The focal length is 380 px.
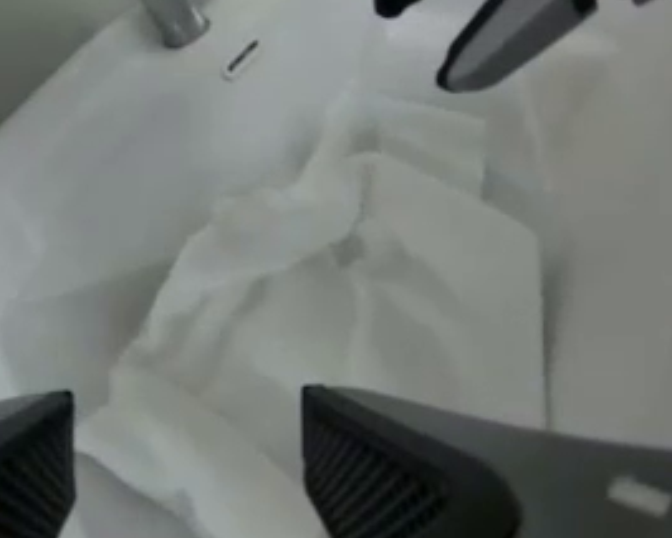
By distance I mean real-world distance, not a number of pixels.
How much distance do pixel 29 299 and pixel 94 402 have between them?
0.305ft

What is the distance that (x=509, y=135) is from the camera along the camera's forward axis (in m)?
0.282

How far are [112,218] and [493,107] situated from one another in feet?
0.993

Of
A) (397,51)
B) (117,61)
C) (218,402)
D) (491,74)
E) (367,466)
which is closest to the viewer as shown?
(367,466)

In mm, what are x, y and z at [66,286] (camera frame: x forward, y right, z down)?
(216, -179, 18)

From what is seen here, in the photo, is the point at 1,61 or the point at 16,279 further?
the point at 1,61

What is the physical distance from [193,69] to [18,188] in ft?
0.580

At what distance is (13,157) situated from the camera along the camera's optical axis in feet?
0.732

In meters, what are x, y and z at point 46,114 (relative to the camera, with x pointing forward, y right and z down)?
(0.235, -0.234, -0.128)

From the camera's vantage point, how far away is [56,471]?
65mm

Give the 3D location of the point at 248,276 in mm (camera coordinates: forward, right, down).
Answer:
(221, -50, 5)

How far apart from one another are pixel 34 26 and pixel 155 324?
1.360 ft

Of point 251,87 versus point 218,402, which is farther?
point 251,87

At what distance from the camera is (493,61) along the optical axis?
0.486 feet

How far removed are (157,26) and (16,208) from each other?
196 millimetres

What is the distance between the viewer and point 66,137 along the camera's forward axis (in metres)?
0.237

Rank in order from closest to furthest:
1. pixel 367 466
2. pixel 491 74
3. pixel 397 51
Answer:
pixel 367 466
pixel 491 74
pixel 397 51

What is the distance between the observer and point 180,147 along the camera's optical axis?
0.258m

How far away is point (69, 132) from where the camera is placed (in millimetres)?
238

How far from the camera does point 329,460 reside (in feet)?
0.300

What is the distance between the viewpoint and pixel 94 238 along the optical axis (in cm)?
22.8

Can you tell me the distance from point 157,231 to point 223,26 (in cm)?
19.3

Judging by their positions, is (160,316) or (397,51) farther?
(397,51)
